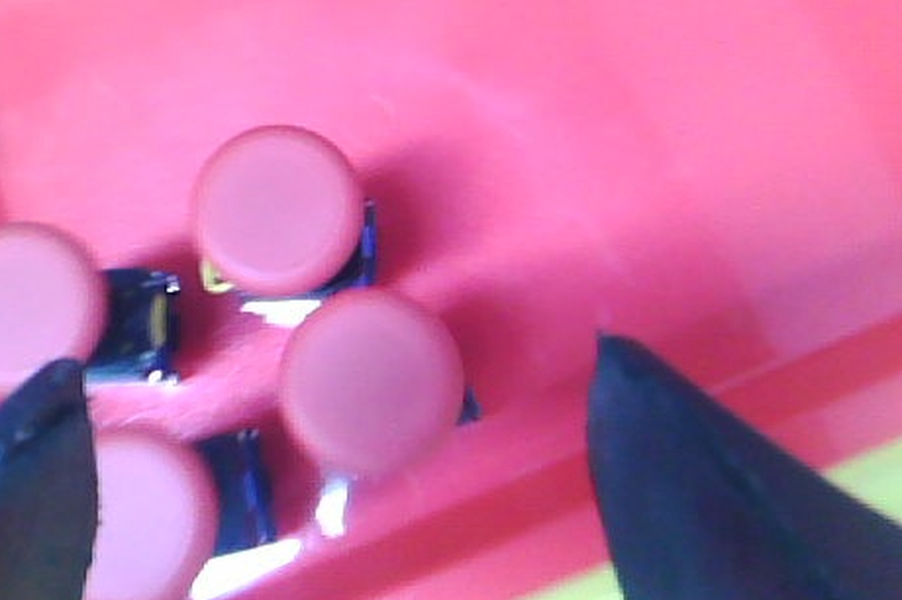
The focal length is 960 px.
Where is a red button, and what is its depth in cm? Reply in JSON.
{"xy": [369, 369], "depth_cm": 19.6}
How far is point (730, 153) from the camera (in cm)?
27.5
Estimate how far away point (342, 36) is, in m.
0.30
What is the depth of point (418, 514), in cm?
26.0
